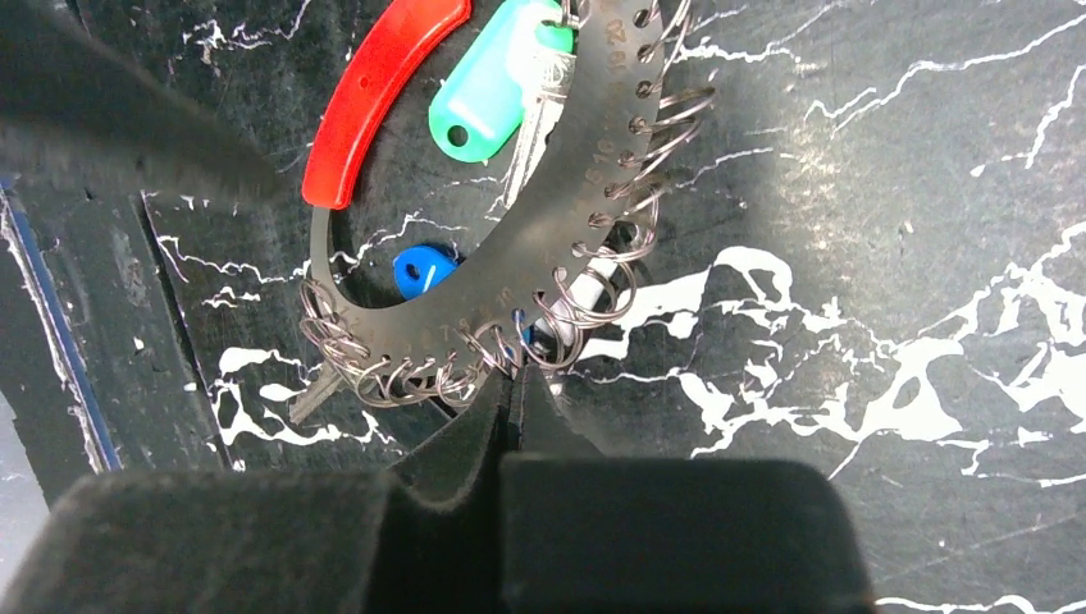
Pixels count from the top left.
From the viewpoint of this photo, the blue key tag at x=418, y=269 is 0.172 m away.
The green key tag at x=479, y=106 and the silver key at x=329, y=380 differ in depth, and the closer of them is the green key tag.
